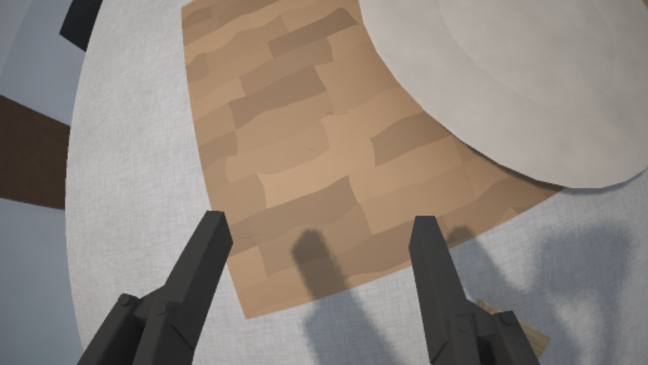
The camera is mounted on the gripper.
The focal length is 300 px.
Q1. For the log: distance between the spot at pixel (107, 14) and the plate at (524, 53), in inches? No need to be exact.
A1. Roughly 18 in.

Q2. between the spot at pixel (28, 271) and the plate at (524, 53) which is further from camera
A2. The spot at pixel (28, 271).

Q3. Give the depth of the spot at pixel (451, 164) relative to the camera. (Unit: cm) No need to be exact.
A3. Roughly 16 cm.

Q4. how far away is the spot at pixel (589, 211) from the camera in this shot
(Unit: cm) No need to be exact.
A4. Roughly 13 cm.

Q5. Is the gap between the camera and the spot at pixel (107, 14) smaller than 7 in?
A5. No.

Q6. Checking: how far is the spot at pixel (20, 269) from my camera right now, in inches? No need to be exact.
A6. Roughly 53 in.

